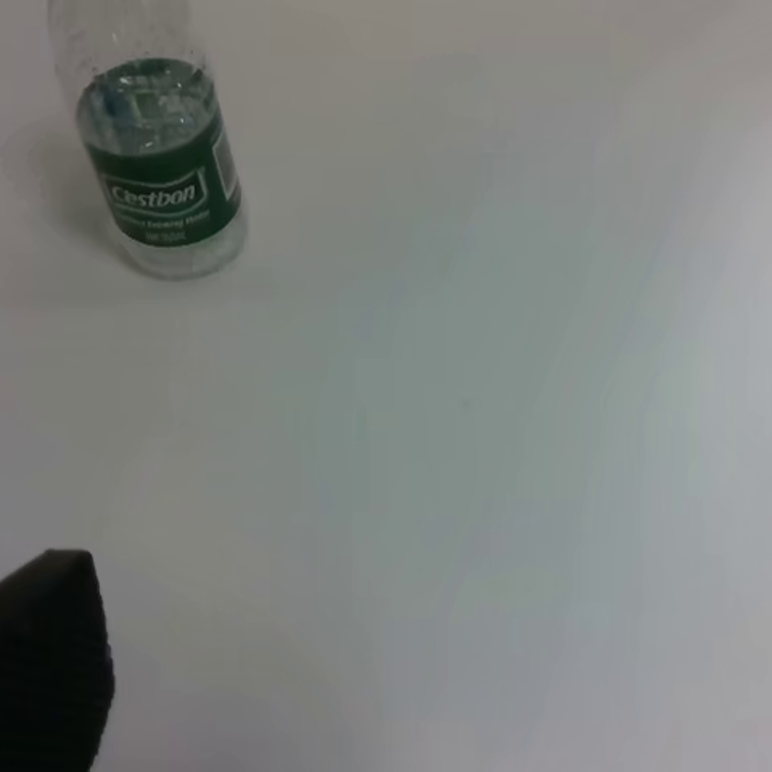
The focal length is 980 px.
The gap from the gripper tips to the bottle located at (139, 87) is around 0.309 m.
